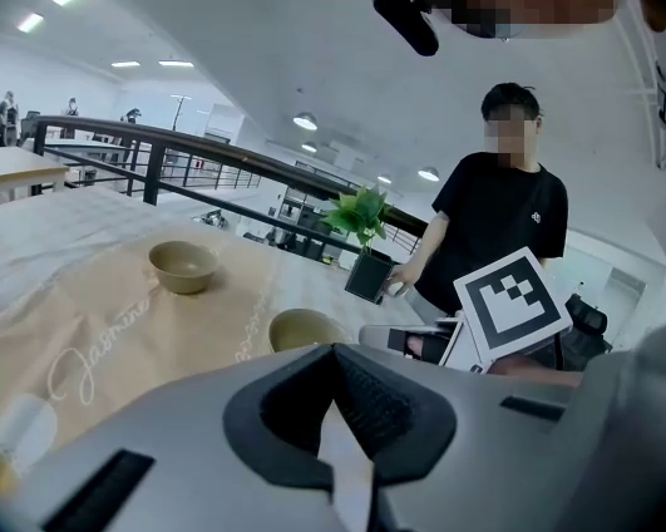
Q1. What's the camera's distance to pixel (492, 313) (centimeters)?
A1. 10.4 centimeters

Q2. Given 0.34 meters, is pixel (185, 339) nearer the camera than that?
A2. Yes

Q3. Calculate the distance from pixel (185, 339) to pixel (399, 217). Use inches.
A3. 31.8 inches

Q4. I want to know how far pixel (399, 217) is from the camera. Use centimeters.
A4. 77.7 centimeters

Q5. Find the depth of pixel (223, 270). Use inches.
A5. 14.3 inches

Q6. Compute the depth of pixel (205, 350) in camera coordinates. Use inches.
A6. 7.9 inches

